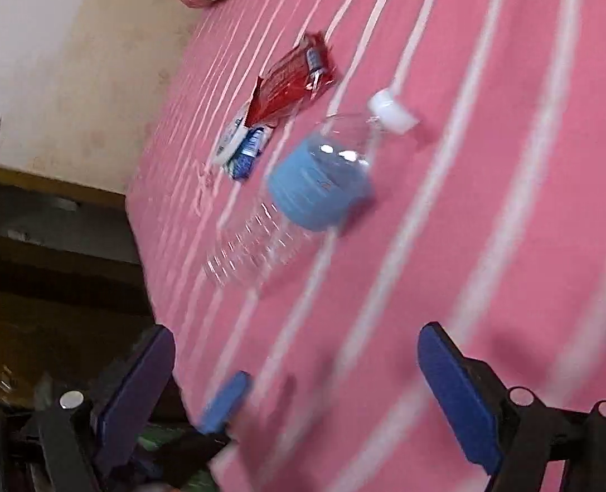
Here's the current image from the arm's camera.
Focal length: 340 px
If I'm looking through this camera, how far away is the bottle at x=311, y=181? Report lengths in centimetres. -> About 22.1cm from the camera.
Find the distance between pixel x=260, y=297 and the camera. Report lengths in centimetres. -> The depth is 33.1cm.
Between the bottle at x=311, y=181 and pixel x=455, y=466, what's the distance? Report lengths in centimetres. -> About 19.6cm apart.
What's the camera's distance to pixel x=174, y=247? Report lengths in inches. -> About 22.7in.
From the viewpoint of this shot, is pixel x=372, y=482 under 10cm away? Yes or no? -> No.
